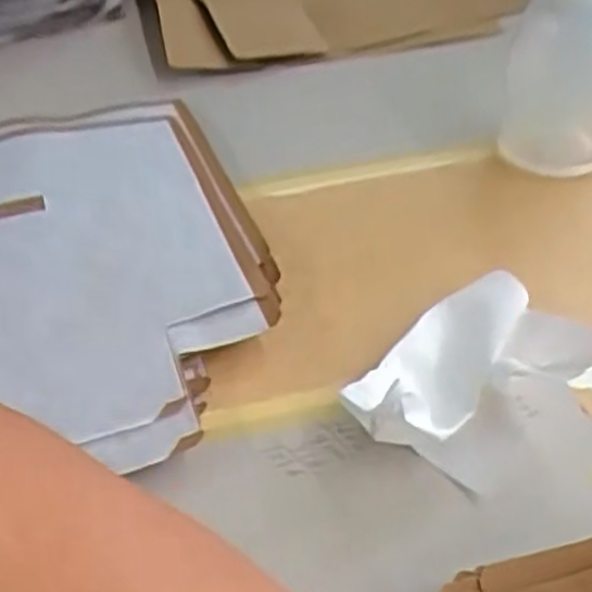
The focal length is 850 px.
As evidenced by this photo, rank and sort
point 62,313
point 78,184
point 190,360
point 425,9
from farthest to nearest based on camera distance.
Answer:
point 425,9 > point 78,184 > point 62,313 > point 190,360

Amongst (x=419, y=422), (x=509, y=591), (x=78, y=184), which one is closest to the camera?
(x=509, y=591)

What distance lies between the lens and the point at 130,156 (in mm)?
498

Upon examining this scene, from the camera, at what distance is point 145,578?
147 mm

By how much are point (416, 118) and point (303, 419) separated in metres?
0.360

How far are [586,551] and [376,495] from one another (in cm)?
9.0

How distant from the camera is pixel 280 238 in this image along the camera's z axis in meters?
0.461

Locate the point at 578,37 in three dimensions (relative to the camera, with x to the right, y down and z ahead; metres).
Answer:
(0.151, -0.138, 0.466)

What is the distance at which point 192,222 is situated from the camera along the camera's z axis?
425 mm

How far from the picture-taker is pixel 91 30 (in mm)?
648

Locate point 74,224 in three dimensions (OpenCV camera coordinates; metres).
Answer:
(-0.116, -0.037, 0.450)

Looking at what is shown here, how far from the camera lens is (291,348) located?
1.359 ft

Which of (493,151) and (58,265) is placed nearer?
(58,265)

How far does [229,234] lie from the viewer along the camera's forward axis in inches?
18.16

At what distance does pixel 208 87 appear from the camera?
578 mm

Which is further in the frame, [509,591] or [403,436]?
[403,436]

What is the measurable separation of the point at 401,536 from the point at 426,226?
196 mm

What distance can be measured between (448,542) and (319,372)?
106 millimetres

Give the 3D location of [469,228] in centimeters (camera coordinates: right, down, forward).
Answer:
(9.5, -3.6, 46.7)

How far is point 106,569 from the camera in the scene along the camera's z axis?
14.6 cm

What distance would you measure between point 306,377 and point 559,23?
0.785 ft

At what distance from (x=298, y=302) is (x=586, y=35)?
0.694ft

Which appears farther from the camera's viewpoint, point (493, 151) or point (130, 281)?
point (493, 151)
